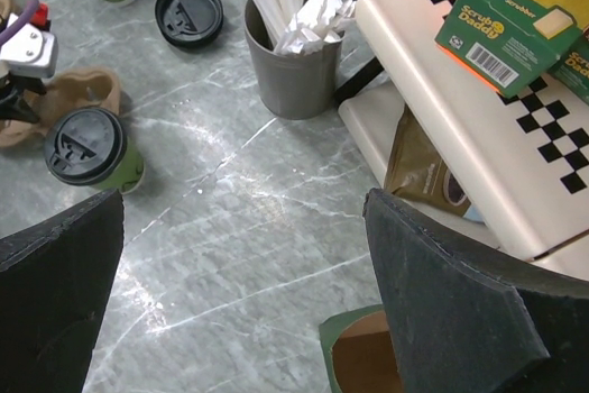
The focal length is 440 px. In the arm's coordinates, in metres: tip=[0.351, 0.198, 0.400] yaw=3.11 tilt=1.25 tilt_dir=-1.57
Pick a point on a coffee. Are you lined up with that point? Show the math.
Coffee: at (92, 148)
Where the gripper would land if it went straight down: (292, 279)
Gap right in the image ≈ -0.203 m
Gap up in the image ≈ 0.125 m
Image right, in the arm's axes = (cos(yaw), sin(yaw)) = (cos(3.11), sin(3.11)) = (-1.000, 0.032)
Image up, in the arm's axes = (-sin(yaw), cos(yaw)) = (-0.032, -1.000)
Move = gap right · image right + gap up · image up = -0.203 · (-1.000, 0.032) + 0.125 · (-0.032, -1.000) = (0.199, -0.131) m
Target = tip + move = (0.351, 0.198) + (0.199, -0.131) = (0.550, 0.067) m
Distance to move = √(0.199² + (-0.131)²) = 0.238 m
Lined up (within 0.02 m)? 0.238 ≥ 0.02, so no
